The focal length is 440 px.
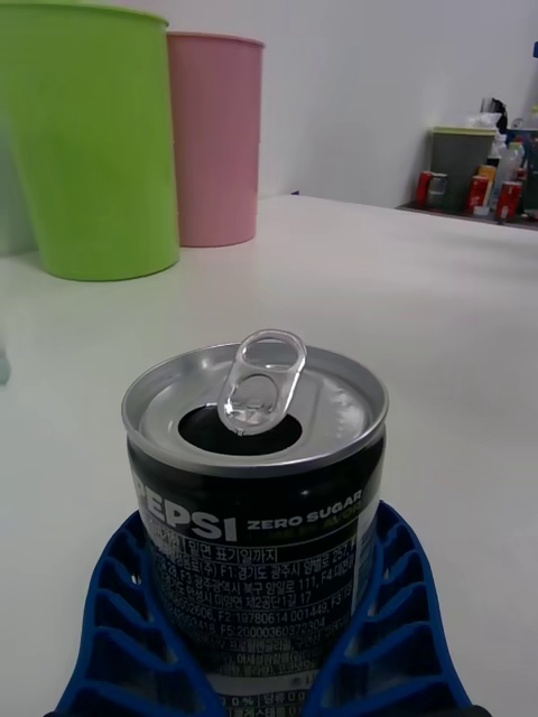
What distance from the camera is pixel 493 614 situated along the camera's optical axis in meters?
0.16

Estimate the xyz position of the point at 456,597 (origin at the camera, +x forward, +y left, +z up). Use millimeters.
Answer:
(162, -70, -88)

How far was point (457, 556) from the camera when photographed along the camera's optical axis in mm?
177

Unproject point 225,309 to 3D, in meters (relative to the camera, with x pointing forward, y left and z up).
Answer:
(0.391, 0.037, 0.045)

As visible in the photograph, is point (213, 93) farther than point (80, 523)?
Yes

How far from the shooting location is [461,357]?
321 millimetres

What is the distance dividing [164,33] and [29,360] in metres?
0.31

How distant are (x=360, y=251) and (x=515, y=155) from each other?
1.37 m

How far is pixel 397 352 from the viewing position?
0.33 m

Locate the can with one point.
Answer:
(257, 493)

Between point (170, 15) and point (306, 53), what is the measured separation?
1.098ft

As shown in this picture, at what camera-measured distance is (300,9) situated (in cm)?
75.8

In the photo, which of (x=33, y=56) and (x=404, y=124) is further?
(x=404, y=124)

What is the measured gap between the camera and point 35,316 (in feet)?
1.22

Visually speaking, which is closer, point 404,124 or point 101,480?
point 101,480

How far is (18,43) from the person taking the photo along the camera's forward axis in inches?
13.33

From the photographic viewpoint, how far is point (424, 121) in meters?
1.34

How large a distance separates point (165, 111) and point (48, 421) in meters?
0.32
